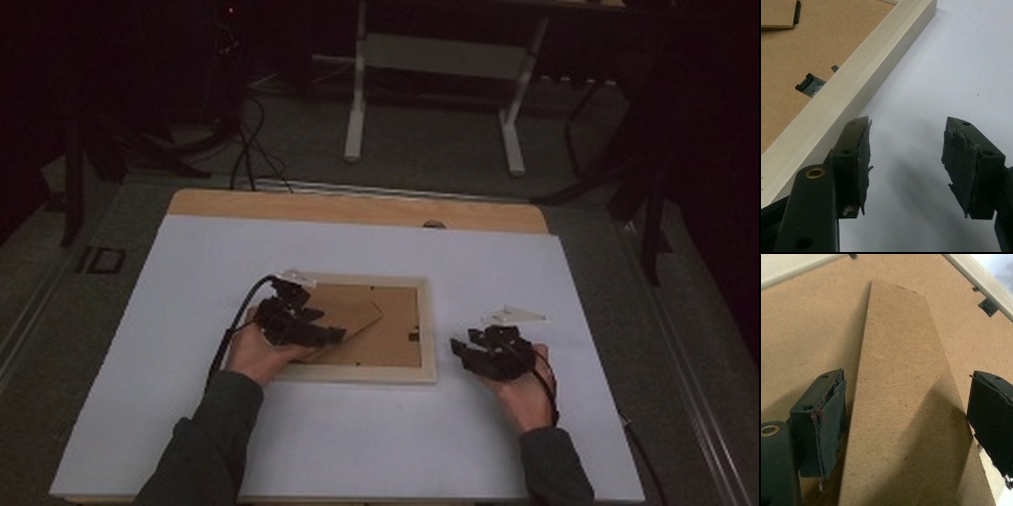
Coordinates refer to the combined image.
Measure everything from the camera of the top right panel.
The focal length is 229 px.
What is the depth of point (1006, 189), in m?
0.066
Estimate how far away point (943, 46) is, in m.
0.178
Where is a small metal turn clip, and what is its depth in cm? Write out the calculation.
Pixel: (809, 84)
Edge pixels: (803, 92), (818, 77)
Apparent span = √((818 − 803)² + (92 − 77)²) = 21 px
Real span ≈ 1.4 cm
Distance from the camera = focal length × real span ÷ apparent span = 229 × 1.4 ÷ 21 = 15.3 cm
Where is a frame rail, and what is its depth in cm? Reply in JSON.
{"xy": [872, 68], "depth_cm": 14.6}
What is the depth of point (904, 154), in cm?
13.7
